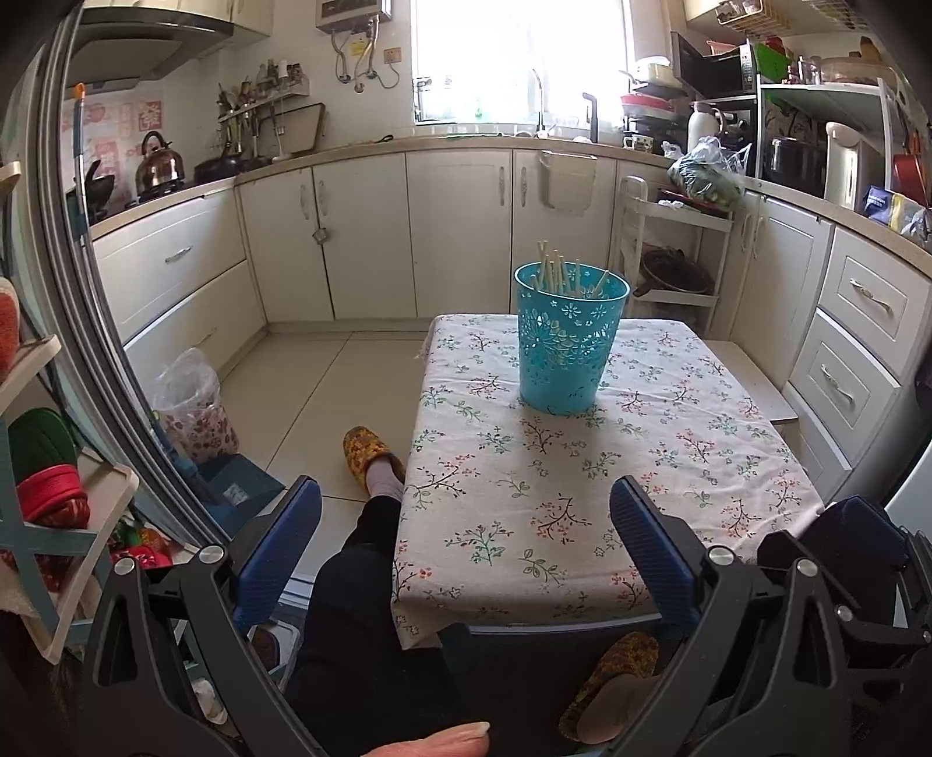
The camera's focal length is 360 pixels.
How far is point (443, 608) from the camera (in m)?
0.25
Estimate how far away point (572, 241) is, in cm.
119.3
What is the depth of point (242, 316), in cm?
131.6
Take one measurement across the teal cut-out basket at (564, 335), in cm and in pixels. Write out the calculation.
Physical size ≈ 10.7 cm
Edge pixels: (518, 334), (611, 348)
Apparent size = √((611 − 518)² + (348 − 334)²) = 94 px
